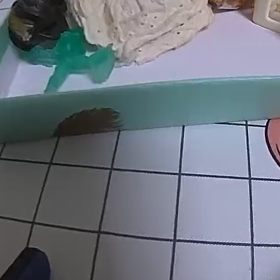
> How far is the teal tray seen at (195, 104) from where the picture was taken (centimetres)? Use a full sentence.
The teal tray seen at (195, 104) is at a depth of 13.9 cm.
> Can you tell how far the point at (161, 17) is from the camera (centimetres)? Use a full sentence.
From the viewpoint of this photo, the point at (161, 17) is 16.8 cm away.
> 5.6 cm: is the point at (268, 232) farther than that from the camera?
yes
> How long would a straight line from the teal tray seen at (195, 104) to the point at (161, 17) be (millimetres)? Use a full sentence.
The point at (161, 17) lies at a distance from the teal tray seen at (195, 104) of about 60 mm.
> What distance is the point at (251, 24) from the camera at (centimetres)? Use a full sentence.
Along the camera's viewing axis, the point at (251, 24) is 19.6 cm out.
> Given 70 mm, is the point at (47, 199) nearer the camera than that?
no
